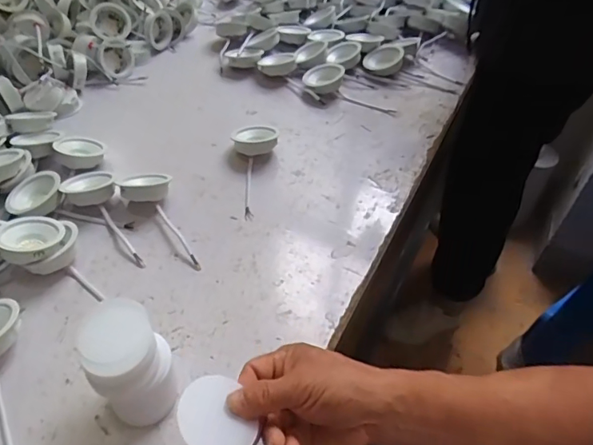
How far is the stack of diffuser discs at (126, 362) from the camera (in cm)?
41.8
